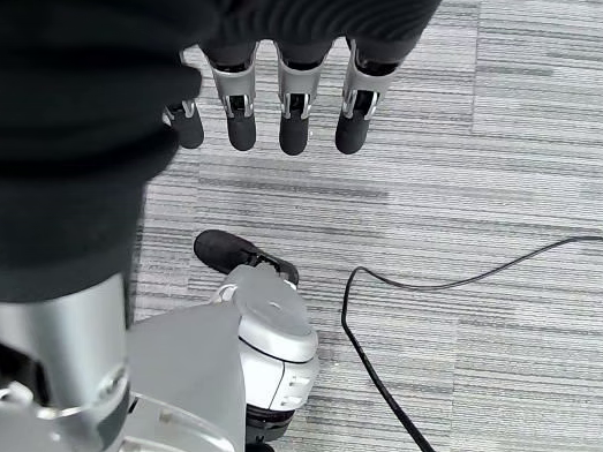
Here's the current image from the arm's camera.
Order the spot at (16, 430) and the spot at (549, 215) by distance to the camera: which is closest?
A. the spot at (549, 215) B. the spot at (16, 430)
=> B. the spot at (16, 430)
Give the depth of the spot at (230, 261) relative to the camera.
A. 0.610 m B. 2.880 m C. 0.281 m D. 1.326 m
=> A. 0.610 m
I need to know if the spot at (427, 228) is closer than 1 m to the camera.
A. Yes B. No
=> A. Yes
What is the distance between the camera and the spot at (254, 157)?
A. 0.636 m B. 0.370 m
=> A. 0.636 m
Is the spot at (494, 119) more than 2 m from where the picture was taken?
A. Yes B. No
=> B. No
